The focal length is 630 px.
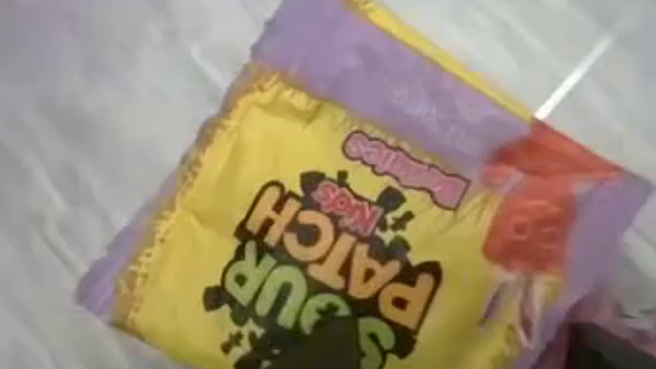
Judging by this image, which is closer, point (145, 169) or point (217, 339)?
point (217, 339)

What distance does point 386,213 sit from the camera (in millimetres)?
102

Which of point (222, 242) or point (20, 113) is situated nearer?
point (222, 242)

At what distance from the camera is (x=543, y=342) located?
0.094 meters

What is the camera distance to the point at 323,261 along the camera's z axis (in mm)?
104

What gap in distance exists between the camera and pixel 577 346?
9.3 cm

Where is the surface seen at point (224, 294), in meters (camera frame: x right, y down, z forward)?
(-0.017, 0.019, 0.108)

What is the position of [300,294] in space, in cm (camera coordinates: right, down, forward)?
(-0.4, 1.8, 10.4)

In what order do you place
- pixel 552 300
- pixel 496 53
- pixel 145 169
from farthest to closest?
1. pixel 145 169
2. pixel 496 53
3. pixel 552 300

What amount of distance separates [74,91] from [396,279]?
0.272 feet

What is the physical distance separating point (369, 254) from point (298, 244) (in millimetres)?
13

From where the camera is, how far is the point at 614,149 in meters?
0.107

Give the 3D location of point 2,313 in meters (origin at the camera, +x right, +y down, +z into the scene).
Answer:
(-0.070, 0.028, 0.142)

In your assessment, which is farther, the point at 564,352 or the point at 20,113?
the point at 20,113

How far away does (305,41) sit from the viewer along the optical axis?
0.126 meters

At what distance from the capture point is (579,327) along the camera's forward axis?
97 millimetres

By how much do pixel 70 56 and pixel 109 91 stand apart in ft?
0.039

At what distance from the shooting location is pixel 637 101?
106 millimetres

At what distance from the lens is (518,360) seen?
0.094 m

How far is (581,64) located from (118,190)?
3.74 inches

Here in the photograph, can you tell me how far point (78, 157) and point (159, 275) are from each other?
0.132 ft

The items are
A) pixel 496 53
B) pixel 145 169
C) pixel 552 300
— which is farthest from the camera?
pixel 145 169
